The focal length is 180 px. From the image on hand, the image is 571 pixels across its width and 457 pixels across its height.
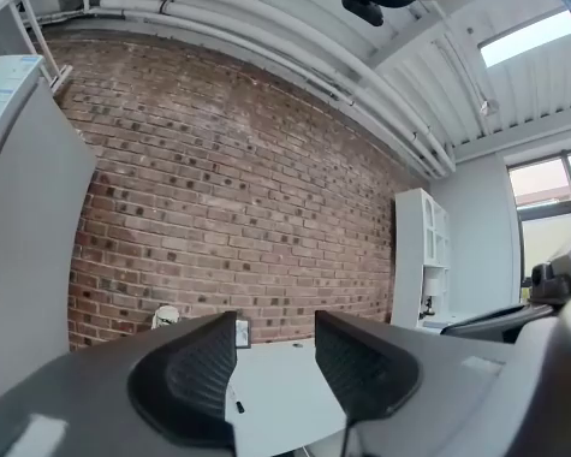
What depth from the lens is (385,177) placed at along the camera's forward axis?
160.5cm

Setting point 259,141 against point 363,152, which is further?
point 363,152

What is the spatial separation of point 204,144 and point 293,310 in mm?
1023

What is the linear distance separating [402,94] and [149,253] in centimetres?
235.0

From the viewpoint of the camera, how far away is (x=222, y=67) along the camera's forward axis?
907 millimetres

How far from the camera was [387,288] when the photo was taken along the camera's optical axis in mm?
1481

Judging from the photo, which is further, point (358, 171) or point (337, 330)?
point (358, 171)

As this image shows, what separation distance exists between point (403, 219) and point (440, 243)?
68.6 centimetres

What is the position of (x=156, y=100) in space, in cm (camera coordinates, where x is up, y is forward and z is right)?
(67.8, 70.9, -66.8)

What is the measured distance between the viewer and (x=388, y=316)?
1.476 meters

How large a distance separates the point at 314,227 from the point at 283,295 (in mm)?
441

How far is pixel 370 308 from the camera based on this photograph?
1342mm

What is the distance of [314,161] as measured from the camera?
3.829 feet

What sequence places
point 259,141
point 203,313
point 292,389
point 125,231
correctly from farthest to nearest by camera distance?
point 259,141 > point 203,313 > point 125,231 > point 292,389

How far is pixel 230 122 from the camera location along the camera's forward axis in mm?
904

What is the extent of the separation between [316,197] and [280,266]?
491 millimetres

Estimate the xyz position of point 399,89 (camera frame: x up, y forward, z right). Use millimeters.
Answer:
(1319, 1334, 1104)

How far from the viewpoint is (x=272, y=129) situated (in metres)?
1.033

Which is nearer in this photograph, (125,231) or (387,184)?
(125,231)

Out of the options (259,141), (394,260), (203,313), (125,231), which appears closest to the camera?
(125,231)

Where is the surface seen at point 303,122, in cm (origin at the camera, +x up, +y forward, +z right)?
(74.4, 116.5, 13.1)

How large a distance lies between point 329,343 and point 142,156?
3.239 ft

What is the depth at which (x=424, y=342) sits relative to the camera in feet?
0.151
